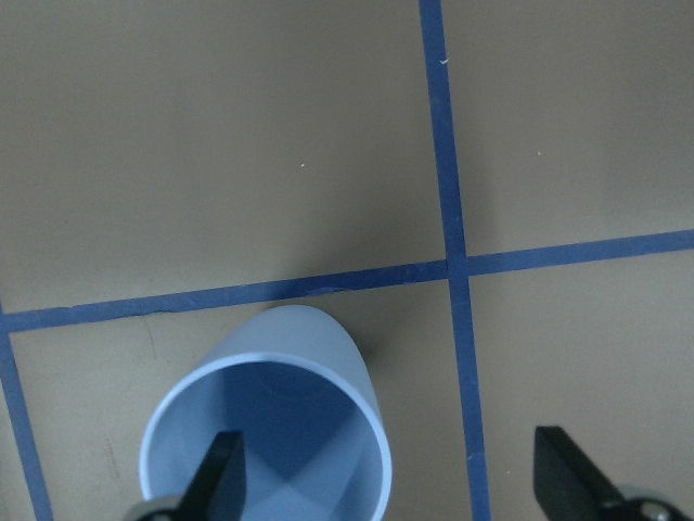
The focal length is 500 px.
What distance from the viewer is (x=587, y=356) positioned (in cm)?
25.7

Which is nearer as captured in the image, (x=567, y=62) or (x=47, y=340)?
(x=567, y=62)

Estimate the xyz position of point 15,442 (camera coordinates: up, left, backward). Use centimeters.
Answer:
(-9.7, 17.7, -26.6)

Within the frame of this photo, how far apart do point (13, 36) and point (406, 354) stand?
0.786 feet

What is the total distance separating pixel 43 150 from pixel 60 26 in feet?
0.19

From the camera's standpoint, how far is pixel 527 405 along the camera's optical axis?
26.2 centimetres

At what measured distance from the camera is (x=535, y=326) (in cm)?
25.5

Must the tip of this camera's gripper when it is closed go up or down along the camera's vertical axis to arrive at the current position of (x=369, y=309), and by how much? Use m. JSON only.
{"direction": "up", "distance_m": 0.033}

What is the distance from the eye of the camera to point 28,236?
247mm

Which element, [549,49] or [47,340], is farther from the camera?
[47,340]

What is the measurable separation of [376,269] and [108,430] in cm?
16.4

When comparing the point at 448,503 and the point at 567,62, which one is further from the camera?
the point at 448,503

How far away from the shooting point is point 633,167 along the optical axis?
24.1 centimetres

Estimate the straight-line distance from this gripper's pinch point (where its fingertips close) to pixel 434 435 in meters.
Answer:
0.12

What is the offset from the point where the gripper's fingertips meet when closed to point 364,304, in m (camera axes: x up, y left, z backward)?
(0.036, 0.004, -0.092)

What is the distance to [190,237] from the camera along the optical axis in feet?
0.81

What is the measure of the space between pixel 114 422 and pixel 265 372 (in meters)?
0.09

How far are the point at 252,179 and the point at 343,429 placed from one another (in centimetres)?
12.4

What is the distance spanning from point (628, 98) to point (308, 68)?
0.492ft

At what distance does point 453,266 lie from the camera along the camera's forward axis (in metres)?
0.25

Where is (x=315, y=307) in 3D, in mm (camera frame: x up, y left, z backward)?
(-24, 17, -252)

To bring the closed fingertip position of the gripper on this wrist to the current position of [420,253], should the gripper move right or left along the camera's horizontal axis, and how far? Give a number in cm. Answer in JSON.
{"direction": "right", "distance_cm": 2.3}

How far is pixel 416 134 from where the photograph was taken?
0.24 meters

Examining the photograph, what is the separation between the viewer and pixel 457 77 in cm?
23.4

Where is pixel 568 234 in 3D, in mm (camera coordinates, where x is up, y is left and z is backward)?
(13, -107, -247)
